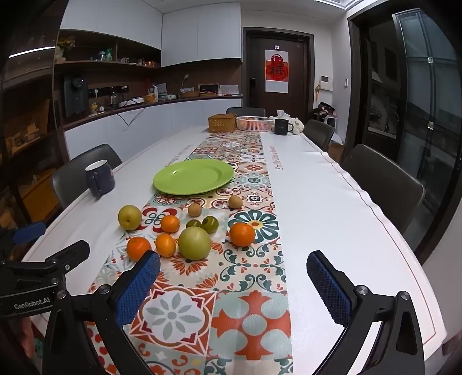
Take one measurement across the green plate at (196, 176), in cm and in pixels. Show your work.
Actual size ≈ 21.8 cm
Edge pixels: (153, 183), (233, 170)
Size in pixels = sqrt((233 - 153)^2 + (183 - 170)^2) = 81 px
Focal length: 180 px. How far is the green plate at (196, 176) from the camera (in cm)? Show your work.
Depth = focal length * actual size / size in pixels = 180 * 21.8 / 81 = 48.4 cm
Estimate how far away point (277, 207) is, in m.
0.370
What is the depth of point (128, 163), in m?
0.639
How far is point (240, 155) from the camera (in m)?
0.652
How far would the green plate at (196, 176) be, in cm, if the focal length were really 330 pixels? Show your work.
Depth = focal length * actual size / size in pixels = 330 * 21.8 / 81 = 88.8 cm
